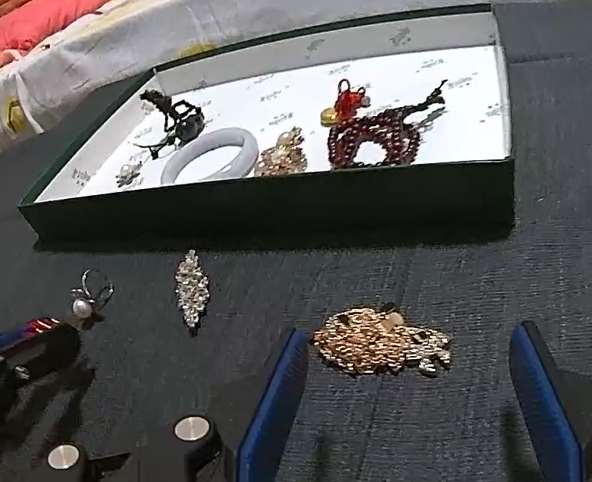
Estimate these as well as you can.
**Work out how far the spot at x=59, y=268 is from the camera's viewpoint. A rough figure will do. Tell me briefly.**
Its depth is about 29 cm.

**Estimate depth: the spot at x=228, y=314. A rough figure will do. Tell me briefly.**
Close to 21 cm.

**What distance separates the spot at x=503, y=293 from the camera? A rough figure will do. Tell me briefly.**
Looks like 16 cm.

**Camera distance of the spot at x=408, y=192? A rough figure will do. Tell me briefly.**
Looks like 19 cm.

**the depth at the spot at x=530, y=123? A rough figure will do. Tell me briefly.**
The camera is 23 cm from the spot at x=530, y=123.

**Which would the camera see as farther away: the spot at x=333, y=263 or the spot at x=181, y=457? Tell me briefly.**
It's the spot at x=333, y=263.

**What distance is there between the spot at x=59, y=268 and the spot at x=530, y=123? A rough figure will do. Tell me briefly.**
Just about 31 cm.

